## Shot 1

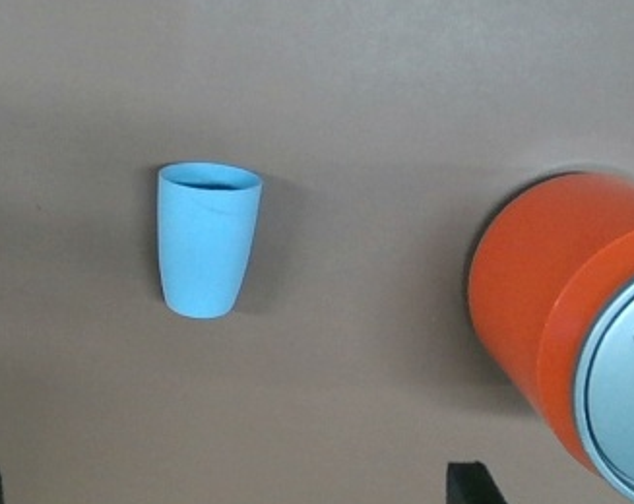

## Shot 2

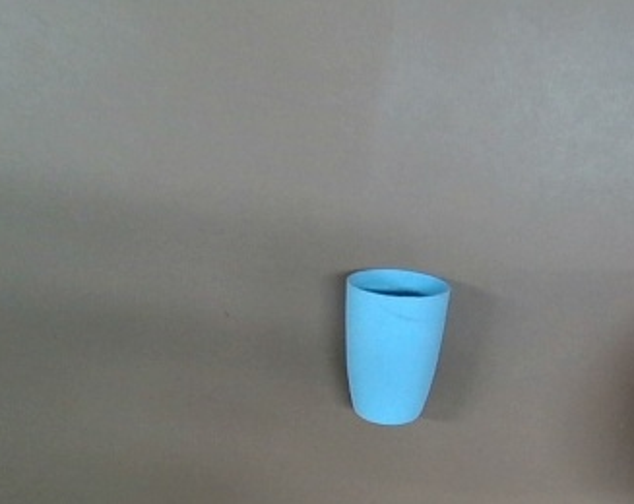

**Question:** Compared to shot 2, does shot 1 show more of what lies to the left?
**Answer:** No.

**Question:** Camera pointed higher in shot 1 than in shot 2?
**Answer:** No.

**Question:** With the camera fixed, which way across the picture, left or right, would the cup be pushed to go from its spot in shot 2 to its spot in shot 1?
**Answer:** Left.

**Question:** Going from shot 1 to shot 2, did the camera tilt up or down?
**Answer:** Up.

